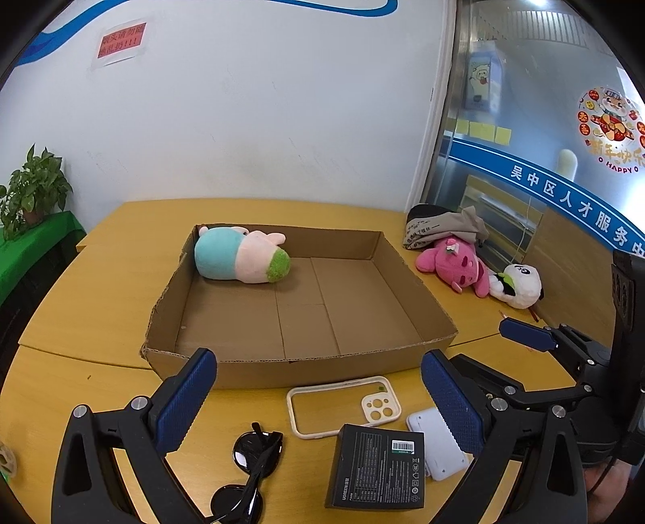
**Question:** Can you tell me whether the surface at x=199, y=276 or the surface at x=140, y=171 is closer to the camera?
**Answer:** The surface at x=199, y=276

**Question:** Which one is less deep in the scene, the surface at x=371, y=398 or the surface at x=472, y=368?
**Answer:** The surface at x=472, y=368

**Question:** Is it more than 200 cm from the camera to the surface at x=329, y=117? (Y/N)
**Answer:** N

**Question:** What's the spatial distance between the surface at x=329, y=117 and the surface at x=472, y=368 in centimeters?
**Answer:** 98.3 cm

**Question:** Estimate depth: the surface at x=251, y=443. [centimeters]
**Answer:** 23.4 cm

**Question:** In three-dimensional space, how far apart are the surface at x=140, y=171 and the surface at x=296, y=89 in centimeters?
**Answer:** 69.7 cm

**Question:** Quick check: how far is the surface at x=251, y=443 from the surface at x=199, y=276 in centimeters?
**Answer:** 33.8 cm

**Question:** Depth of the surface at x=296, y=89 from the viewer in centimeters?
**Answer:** 73.0 cm

